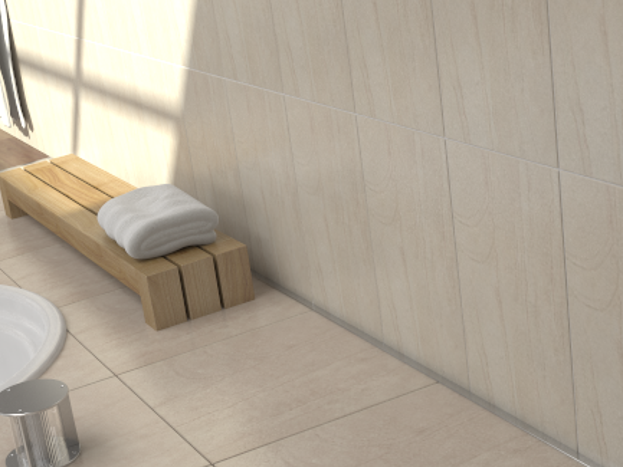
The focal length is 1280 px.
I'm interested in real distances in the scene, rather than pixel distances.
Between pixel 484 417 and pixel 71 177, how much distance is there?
185 centimetres

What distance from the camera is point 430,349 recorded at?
2.55 m

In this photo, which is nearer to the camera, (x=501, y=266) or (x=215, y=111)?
(x=501, y=266)

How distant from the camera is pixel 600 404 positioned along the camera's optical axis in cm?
212

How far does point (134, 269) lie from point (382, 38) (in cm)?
90

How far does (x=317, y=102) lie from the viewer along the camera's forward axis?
106 inches

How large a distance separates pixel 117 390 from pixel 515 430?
847 millimetres

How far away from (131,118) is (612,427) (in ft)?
6.64

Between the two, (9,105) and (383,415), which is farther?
(9,105)

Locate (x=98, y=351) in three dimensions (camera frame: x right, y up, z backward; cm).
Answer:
(-48, -27, -288)

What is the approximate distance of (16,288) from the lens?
3.30 m

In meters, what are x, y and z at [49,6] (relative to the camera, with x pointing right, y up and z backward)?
(-0.86, 0.75, -4.16)

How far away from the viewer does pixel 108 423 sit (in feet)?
8.29

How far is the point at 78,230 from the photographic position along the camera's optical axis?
3305mm

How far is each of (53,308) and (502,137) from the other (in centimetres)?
140

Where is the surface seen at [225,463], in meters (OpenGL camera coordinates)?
(-0.16, -0.42, -2.31)

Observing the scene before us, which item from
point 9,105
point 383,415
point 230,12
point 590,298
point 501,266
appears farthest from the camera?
point 9,105

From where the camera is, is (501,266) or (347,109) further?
(347,109)

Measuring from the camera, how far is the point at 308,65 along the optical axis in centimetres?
267

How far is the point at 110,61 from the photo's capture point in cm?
377

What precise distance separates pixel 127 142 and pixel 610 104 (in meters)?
2.17

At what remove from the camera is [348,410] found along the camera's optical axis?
2.46 metres

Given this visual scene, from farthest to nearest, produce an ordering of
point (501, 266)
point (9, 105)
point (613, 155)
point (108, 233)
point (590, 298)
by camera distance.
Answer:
1. point (9, 105)
2. point (108, 233)
3. point (501, 266)
4. point (590, 298)
5. point (613, 155)
